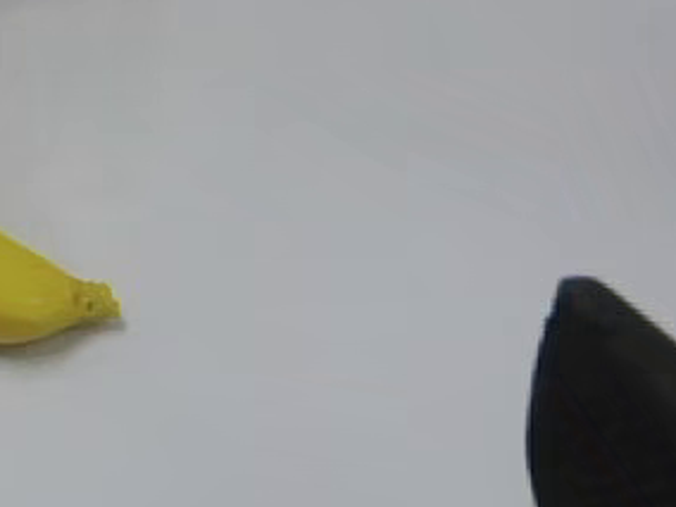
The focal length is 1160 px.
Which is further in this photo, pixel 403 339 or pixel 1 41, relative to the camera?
pixel 1 41

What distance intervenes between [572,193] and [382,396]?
0.354 feet

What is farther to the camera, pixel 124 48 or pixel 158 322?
pixel 124 48

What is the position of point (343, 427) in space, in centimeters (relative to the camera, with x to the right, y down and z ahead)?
(0.2, 5.3, 36.5)

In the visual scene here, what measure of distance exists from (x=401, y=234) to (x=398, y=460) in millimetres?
81

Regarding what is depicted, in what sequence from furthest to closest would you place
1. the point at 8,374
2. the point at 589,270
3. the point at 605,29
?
the point at 605,29 → the point at 589,270 → the point at 8,374

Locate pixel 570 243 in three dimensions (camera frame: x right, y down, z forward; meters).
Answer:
(0.079, -0.004, 0.410)

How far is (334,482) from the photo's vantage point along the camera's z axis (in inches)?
14.04

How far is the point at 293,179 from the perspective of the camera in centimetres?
41.2

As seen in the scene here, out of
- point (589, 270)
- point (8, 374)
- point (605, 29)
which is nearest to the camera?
point (8, 374)

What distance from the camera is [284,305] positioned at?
1.262ft

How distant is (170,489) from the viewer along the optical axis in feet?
1.15

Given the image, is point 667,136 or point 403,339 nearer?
point 403,339

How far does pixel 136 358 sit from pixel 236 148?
0.09 meters

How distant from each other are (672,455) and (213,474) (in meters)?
0.27

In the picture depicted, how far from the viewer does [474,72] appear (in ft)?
1.47

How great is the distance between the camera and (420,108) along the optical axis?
0.44 metres

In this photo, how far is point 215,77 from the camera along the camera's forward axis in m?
0.43

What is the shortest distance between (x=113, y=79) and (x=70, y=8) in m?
0.04

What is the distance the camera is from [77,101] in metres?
0.42

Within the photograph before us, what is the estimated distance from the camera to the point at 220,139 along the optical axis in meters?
0.42

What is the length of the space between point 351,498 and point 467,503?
0.03 metres

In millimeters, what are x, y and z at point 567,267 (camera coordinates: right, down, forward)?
(77, 4, 404)
